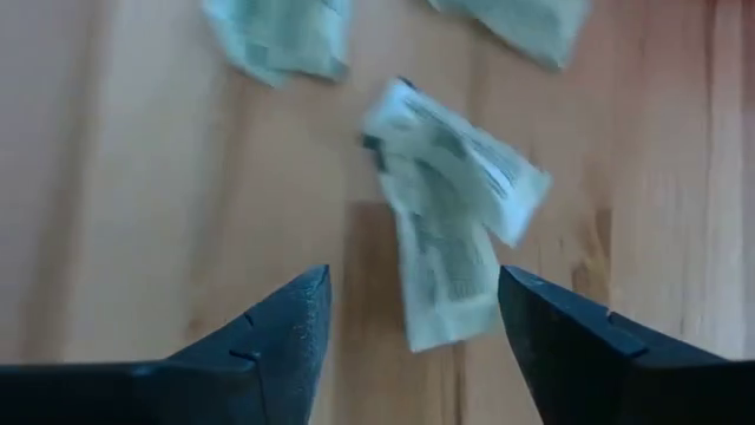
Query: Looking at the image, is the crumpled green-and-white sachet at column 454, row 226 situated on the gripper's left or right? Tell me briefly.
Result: Right, that's it.
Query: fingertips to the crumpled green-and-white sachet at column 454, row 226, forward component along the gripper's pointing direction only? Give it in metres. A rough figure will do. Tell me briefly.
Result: About 0.01m.
